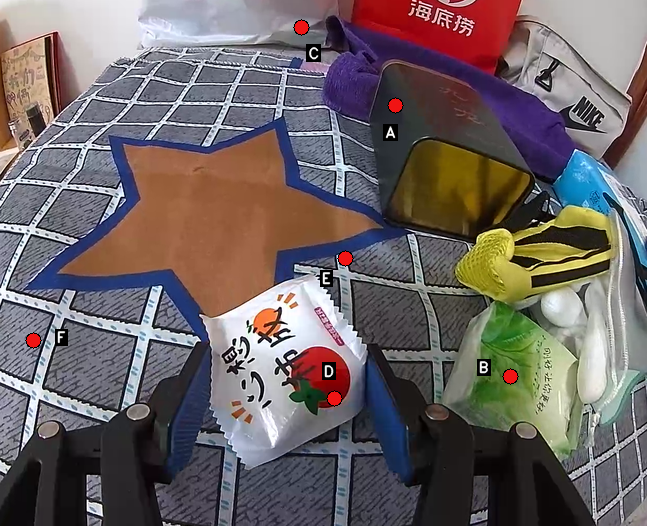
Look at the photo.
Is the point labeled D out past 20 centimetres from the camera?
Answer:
No
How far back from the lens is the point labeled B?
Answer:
About 11.1 centimetres
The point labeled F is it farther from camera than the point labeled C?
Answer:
No
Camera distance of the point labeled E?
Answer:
About 15.8 centimetres
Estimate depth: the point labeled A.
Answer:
About 17.1 centimetres
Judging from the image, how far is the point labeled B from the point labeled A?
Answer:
About 15.6 centimetres
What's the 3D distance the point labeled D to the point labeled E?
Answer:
About 7.4 centimetres
